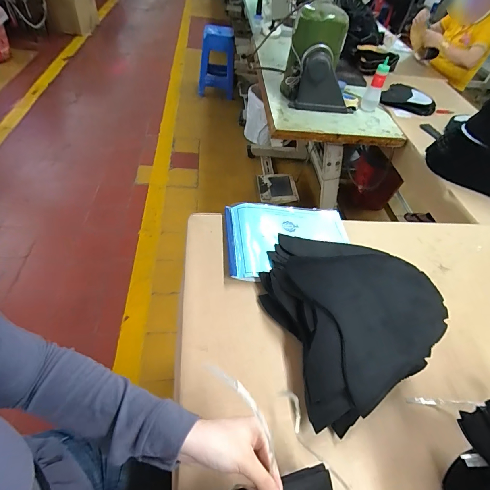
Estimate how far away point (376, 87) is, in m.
1.243
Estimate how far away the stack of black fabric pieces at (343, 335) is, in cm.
57.1
